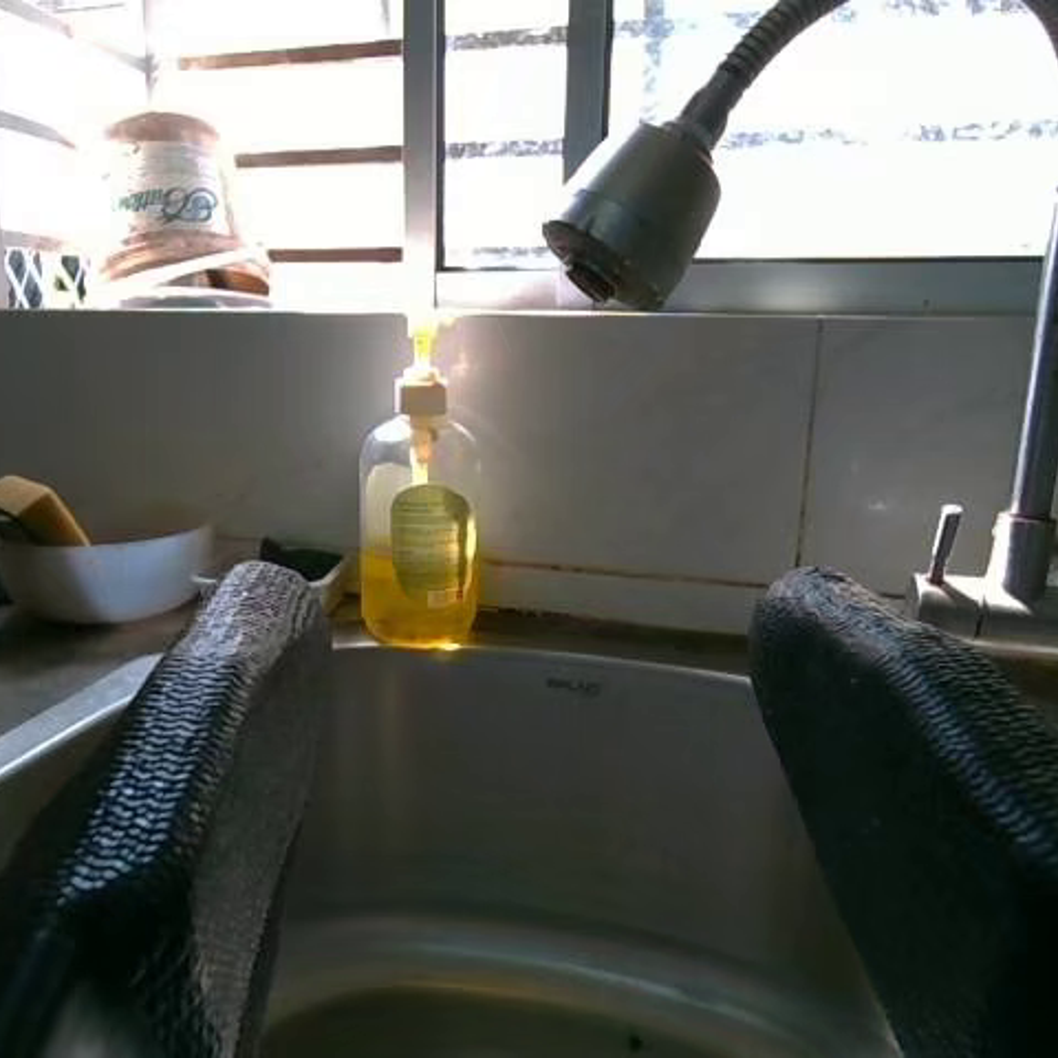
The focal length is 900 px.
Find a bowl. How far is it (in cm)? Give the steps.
Position in the image: (117, 583)
Edges: (5, 586), (205, 570)
Span in pixels = √((205 - 5)² + (586 - 570)²) = 201 px
Physical span ≈ 11.5 cm
Distance from the camera = focal length × physical span / span in pixels = 900 × 11.5 / 201 = 51.5 cm
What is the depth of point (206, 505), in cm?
60.5
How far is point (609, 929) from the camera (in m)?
0.506
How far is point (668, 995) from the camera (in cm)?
48.7
